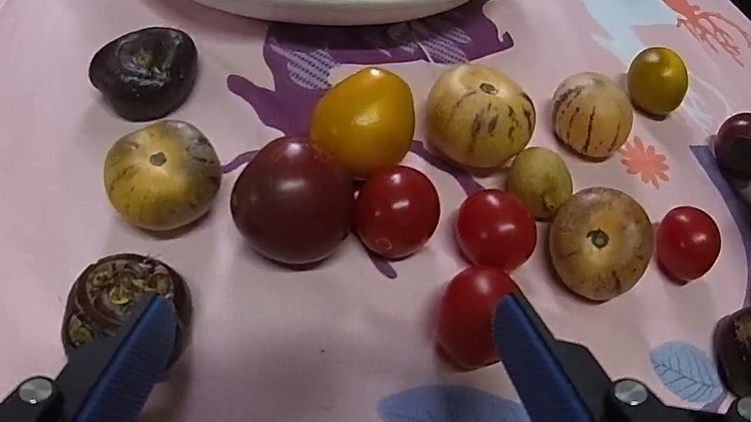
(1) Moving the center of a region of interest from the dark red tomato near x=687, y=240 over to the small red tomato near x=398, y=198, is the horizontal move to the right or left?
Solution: left
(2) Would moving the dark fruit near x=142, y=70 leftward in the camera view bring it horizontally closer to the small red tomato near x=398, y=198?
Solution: no
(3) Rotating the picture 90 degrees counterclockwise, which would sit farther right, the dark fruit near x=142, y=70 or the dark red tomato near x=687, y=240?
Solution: the dark red tomato
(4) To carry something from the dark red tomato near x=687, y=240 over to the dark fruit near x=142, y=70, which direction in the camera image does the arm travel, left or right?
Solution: left
